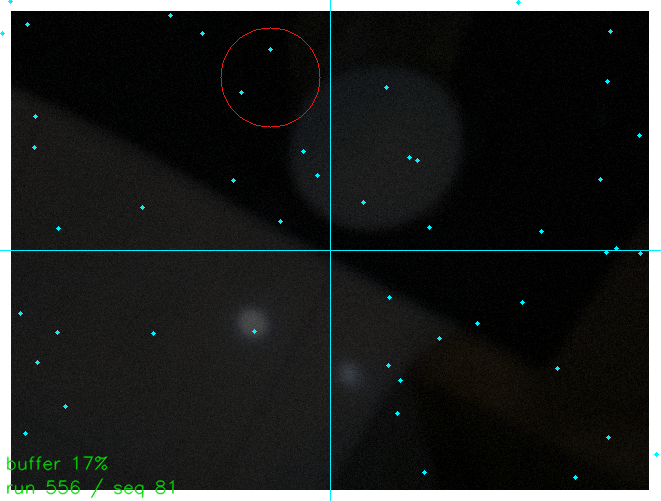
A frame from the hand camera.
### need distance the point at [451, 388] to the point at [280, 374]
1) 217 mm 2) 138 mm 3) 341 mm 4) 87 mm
3

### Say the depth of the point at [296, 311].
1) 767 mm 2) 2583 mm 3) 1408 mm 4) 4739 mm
1

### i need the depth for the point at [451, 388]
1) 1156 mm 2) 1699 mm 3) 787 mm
3

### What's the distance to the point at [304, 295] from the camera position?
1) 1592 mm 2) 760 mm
2

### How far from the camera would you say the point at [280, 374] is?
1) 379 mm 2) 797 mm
2

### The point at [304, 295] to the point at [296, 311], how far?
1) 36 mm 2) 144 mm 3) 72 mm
1

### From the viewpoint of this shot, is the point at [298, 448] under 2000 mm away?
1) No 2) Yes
2

